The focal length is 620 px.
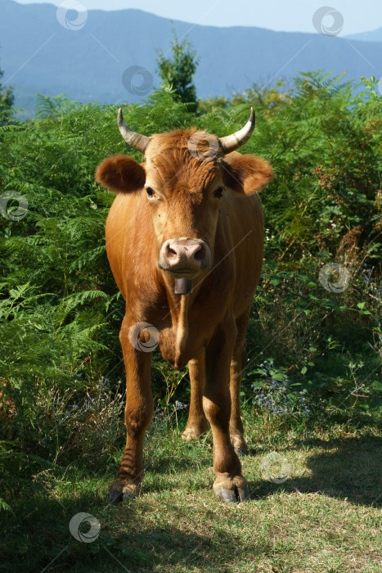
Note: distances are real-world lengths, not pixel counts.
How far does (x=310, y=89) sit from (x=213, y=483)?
22.0 ft

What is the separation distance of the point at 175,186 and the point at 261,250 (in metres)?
2.40

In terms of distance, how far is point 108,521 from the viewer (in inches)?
159

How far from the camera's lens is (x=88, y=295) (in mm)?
5887

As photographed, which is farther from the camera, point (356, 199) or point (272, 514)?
point (356, 199)

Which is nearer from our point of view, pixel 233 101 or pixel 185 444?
pixel 185 444

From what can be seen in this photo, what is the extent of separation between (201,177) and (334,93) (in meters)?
6.16

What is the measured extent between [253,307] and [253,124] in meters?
3.64

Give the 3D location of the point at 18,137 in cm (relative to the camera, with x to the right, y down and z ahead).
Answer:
(-203, -176, 729)

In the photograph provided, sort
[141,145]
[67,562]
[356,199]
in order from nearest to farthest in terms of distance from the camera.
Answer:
[67,562]
[141,145]
[356,199]

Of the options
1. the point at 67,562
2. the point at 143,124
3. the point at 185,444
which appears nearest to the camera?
the point at 67,562

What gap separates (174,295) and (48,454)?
180 cm

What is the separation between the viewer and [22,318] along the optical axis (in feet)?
15.6

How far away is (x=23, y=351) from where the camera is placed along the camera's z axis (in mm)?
4219

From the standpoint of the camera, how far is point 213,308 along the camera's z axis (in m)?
4.42

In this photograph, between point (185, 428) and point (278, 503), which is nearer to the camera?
point (278, 503)

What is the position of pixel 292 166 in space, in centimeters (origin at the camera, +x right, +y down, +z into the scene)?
(144, -170, 881)

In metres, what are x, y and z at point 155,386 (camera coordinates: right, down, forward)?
(-0.37, 1.02, 6.31)

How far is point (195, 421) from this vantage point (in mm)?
5777

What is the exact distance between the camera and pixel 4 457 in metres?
3.78

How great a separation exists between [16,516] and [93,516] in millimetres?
500

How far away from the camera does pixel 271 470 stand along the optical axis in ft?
16.8

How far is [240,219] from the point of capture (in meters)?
5.51
